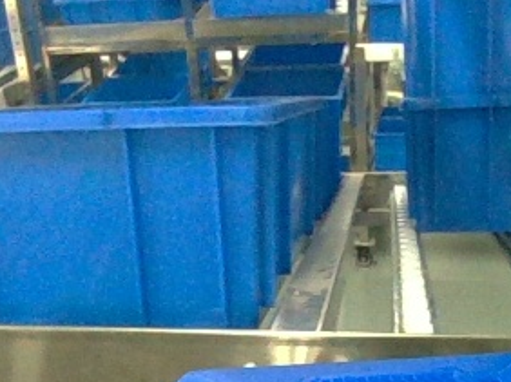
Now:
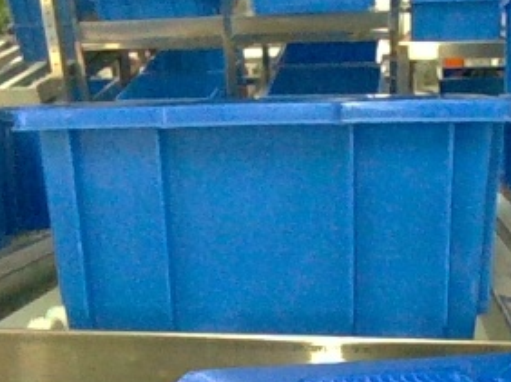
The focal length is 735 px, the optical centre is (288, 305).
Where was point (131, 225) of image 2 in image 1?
out of view
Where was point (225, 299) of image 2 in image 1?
[28, 294]
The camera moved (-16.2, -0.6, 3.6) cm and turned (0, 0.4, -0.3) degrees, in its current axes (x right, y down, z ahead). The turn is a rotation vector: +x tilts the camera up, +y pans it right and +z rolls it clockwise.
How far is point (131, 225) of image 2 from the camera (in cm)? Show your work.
Same point in image 1: out of view, so can't triangulate
Depth ≈ 53.0 cm
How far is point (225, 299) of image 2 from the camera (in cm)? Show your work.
Same point in image 1: (28, 294)
Lens distortion: small
Without the rotation = (28, 294) rotated by (0, -0.4, 0.3) degrees = (22, 293)
Parallax in x = 22 - 225 = -203 px
Pixels from centre = 22 - 288 = -266 px
Depth = (focal length × move right - pixels from centre × move ahead) / parallax = (735 × (-16.2) - (-266) × 3.6) / (-203) = (-11907 - (-957.6)) / (-203) = -10949.4 / (-203) = 53.9 cm
